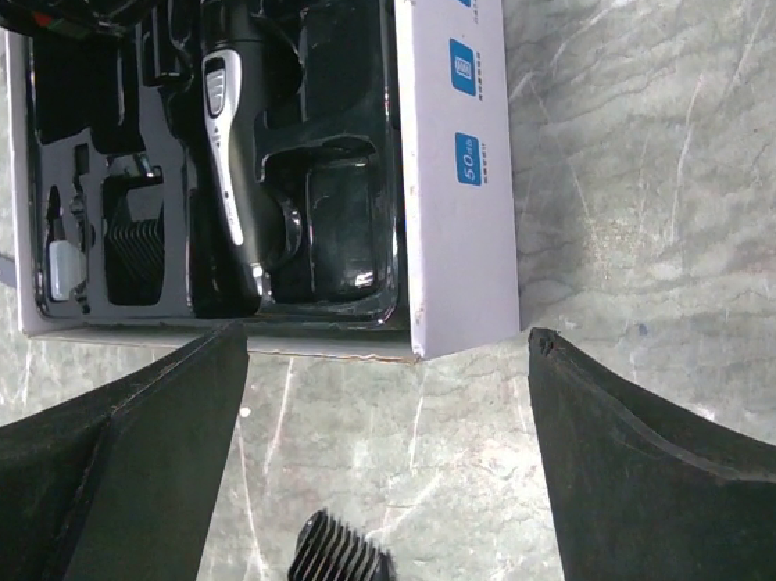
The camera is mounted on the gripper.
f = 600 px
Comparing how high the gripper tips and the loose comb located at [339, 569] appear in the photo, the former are higher.
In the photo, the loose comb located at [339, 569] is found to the left of the gripper.
